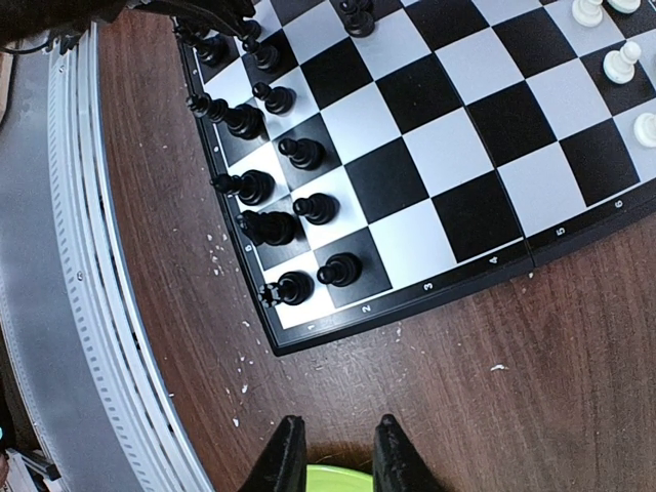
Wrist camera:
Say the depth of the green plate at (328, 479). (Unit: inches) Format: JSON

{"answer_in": 7.4}

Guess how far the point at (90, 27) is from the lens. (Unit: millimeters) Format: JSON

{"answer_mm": 297}

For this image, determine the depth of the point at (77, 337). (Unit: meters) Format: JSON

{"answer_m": 0.306}

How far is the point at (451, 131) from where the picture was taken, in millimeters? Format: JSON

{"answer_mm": 144}

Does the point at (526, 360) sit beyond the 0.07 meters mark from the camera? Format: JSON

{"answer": true}

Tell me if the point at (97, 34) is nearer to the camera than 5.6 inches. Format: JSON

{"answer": false}

